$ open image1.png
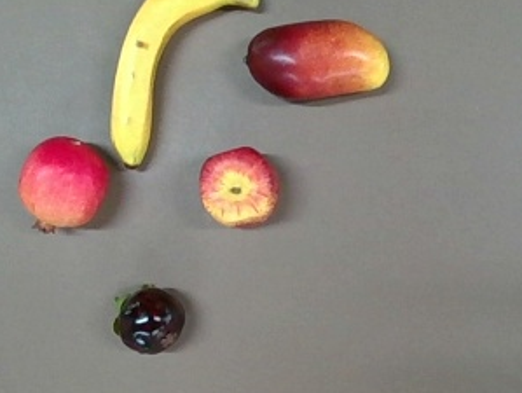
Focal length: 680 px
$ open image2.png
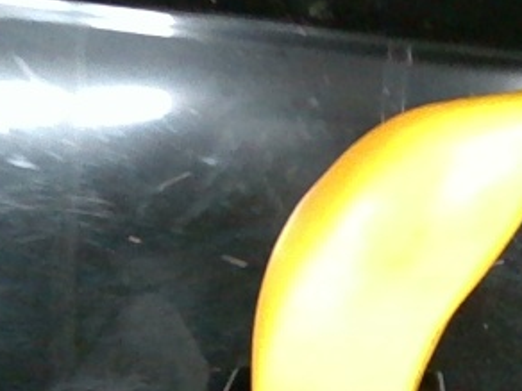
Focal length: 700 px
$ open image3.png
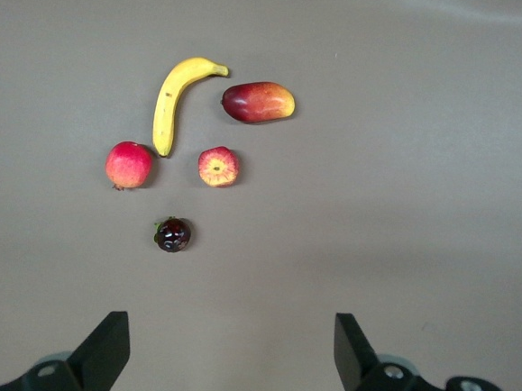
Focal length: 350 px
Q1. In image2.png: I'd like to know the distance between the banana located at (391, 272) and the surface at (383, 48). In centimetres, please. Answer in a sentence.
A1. distance from the banana located at (391, 272) to the surface at (383, 48) is roughly 8.0cm

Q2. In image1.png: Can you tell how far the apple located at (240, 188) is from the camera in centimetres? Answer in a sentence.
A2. The image puts the apple located at (240, 188) at a depth of 57.6cm.

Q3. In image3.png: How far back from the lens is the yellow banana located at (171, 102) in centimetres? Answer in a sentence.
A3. Seen from the camera, the yellow banana located at (171, 102) lies at a depth of 59.1cm.

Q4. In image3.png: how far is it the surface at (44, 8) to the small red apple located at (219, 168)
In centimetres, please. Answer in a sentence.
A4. Going straight from the surface at (44, 8) to the small red apple located at (219, 168) covers 43.3cm.

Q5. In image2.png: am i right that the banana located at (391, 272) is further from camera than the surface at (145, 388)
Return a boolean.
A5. false

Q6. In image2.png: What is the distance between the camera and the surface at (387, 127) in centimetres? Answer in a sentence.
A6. Relative to the camera, the surface at (387, 127) sits at a depth of 13.4cm.

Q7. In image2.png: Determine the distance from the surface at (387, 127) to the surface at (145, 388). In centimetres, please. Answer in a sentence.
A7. Going straight from the surface at (387, 127) to the surface at (145, 388) covers 11.5cm.

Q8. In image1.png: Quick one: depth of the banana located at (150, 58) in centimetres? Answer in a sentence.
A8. Measured from the camera, the banana located at (150, 58) is 61.2cm away.

